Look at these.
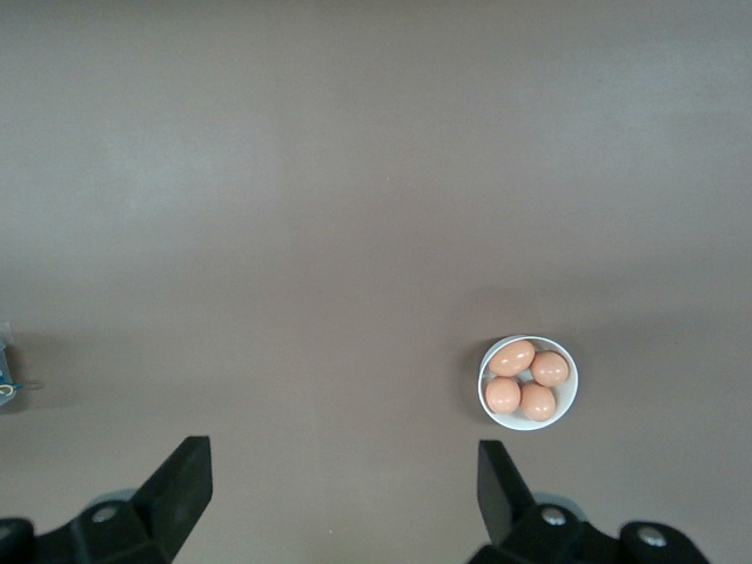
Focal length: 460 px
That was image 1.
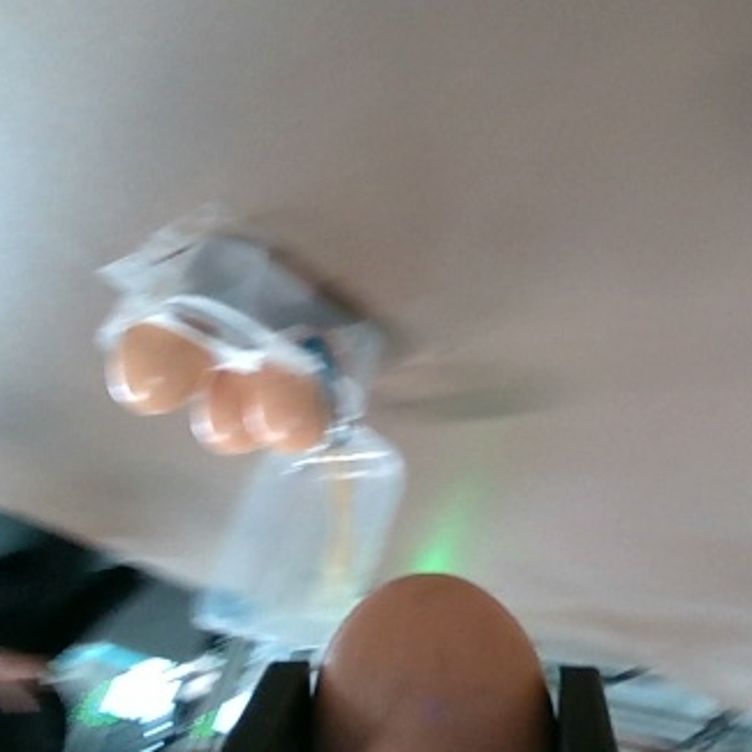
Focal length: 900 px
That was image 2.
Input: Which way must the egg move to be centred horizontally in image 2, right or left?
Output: Right.
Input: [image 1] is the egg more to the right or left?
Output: Right.
